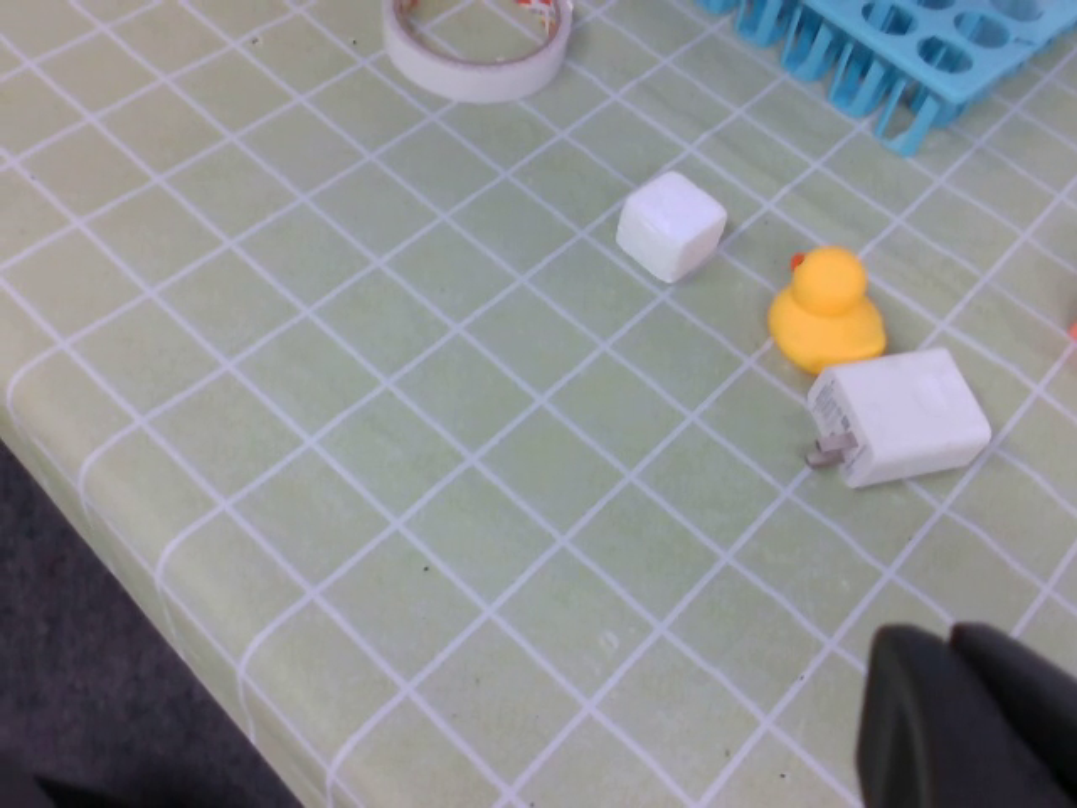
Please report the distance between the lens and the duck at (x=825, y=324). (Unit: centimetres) 42.9 cm.
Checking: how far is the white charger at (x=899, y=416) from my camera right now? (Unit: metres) 0.401 m.
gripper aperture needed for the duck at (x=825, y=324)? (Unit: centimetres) 4.3 cm.
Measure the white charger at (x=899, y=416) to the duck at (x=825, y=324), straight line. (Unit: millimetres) 52 mm.
